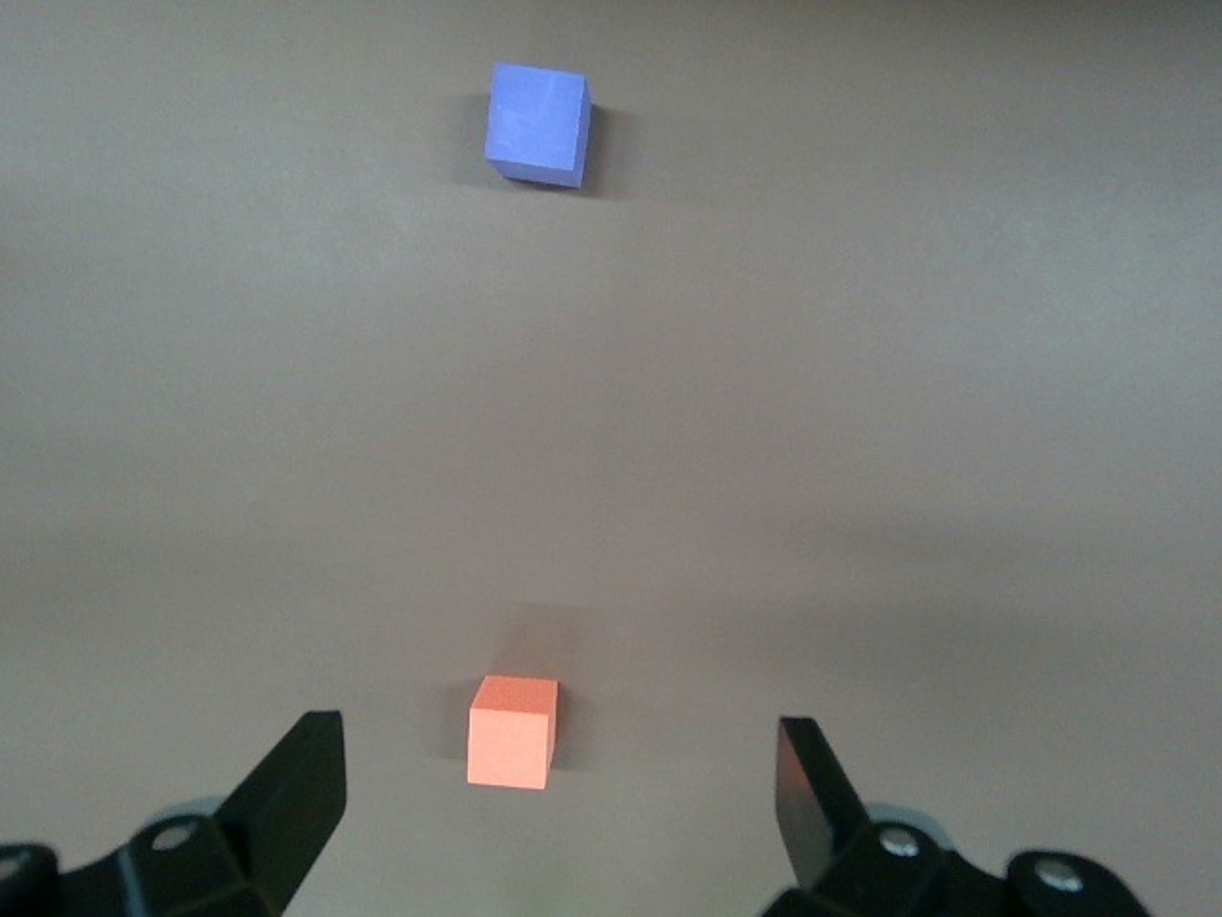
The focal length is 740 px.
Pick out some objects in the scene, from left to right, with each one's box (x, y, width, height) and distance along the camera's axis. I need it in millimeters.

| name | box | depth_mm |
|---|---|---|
| orange cube | [468, 674, 90, 115] | 555 |
| blue cube | [485, 63, 107, 124] | 481 |

